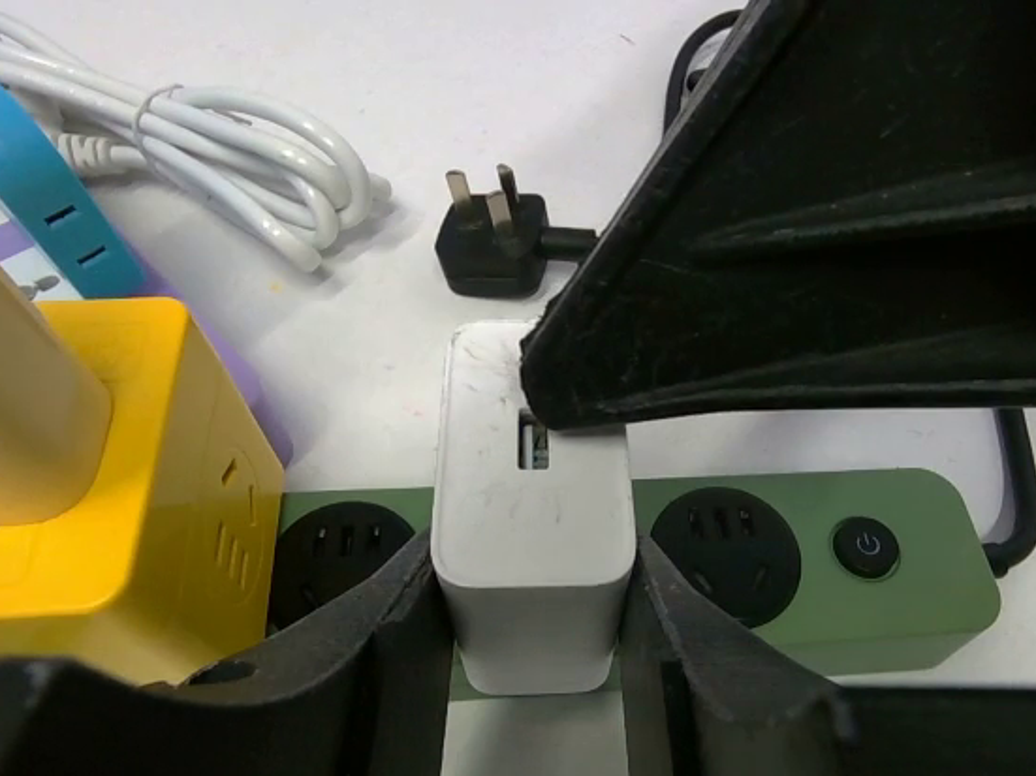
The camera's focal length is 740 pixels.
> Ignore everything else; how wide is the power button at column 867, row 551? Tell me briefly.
Best guess: 1.6 centimetres.
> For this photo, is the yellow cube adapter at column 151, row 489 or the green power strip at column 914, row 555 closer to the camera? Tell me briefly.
The yellow cube adapter is nearer the lens.
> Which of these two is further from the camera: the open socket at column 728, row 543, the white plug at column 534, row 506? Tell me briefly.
Probably the open socket.
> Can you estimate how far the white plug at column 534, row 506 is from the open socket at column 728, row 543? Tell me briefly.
Looks like 7.6 centimetres.
